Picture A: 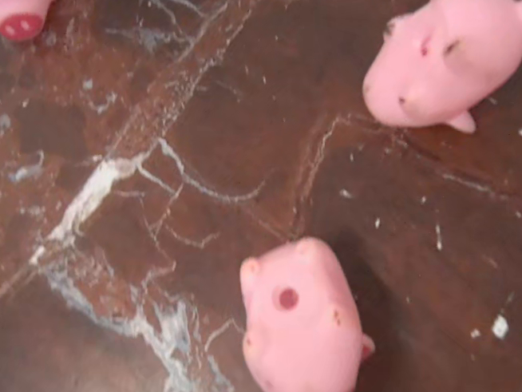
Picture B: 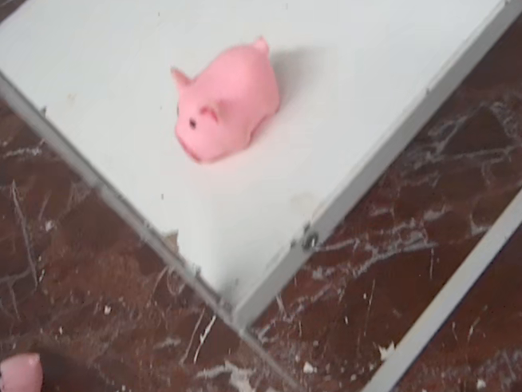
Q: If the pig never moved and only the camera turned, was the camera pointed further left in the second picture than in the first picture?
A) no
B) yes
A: A)
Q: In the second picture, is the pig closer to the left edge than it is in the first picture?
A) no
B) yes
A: B)
